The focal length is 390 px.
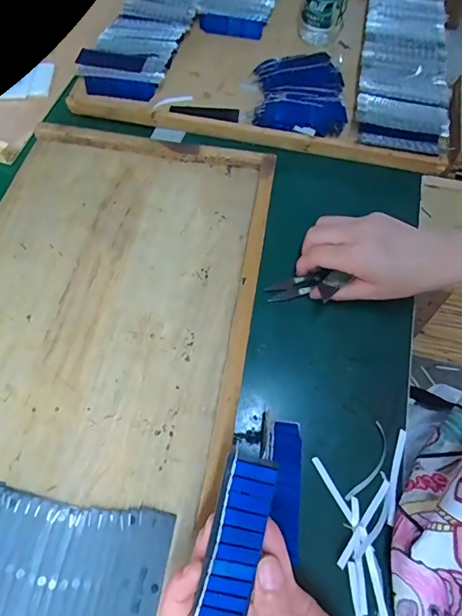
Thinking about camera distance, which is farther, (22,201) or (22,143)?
(22,143)

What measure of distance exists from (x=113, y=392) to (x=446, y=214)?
34.90 inches

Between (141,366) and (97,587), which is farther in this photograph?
(141,366)

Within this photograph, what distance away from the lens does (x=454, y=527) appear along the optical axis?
265 mm

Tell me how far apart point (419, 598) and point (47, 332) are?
36.1 cm

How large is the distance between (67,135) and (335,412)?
1.423 ft

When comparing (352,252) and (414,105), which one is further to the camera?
(414,105)

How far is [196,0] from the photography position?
1.844 feet

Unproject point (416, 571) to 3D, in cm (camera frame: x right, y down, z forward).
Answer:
(12.5, 17.7, 28.1)

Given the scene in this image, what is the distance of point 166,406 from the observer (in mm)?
347

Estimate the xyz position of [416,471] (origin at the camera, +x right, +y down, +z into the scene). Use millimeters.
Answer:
(153, 134, 337)

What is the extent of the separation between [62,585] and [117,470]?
0.080 m

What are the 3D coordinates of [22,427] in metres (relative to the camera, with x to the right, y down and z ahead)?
(-0.180, 0.102, 0.336)

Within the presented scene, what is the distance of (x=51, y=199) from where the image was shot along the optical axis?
0.428 m

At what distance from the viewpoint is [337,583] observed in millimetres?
310

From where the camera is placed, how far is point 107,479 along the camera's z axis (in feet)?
1.060

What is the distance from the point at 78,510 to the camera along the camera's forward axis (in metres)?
0.309

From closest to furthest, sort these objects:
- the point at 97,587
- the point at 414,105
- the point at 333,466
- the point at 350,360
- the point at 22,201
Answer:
the point at 97,587, the point at 333,466, the point at 350,360, the point at 22,201, the point at 414,105

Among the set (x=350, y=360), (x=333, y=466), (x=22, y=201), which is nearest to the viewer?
(x=333, y=466)

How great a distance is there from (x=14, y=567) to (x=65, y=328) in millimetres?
188

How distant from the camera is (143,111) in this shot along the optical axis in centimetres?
47.3

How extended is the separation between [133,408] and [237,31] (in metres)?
0.568

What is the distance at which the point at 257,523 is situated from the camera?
0.229m
